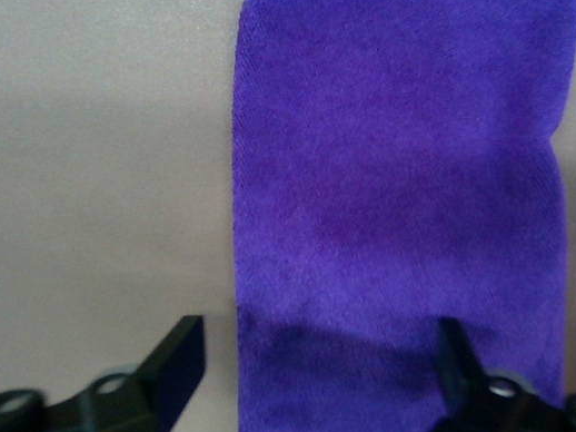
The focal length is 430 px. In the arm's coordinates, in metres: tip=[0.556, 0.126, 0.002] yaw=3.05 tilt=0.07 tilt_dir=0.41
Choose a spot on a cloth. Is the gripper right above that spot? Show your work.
Cloth: pixel (406, 204)
Spot straight below the gripper: (324, 330)
Offset right in the image ≈ 0.030 m
Offset up in the image ≈ 0.051 m
Image right, in the arm's axes = (cos(yaw), sin(yaw)) = (cos(3.05), sin(3.05)) = (-0.996, 0.091)
Image up, in the arm's axes = (-sin(yaw), cos(yaw)) = (-0.091, -0.996)
Move = offset right * image right + offset up * image up = 0.030 * (-0.996, 0.091) + 0.051 * (-0.091, -0.996) = (-0.035, -0.048) m
Goal = tip + move = (0.556, 0.126) + (-0.035, -0.048) = (0.521, 0.078) m
Length of the move = sqrt((-0.035)^2 + (-0.048)^2) = 0.059 m
Lined up (within 0.02 m)? 0.059 >= 0.02, so no
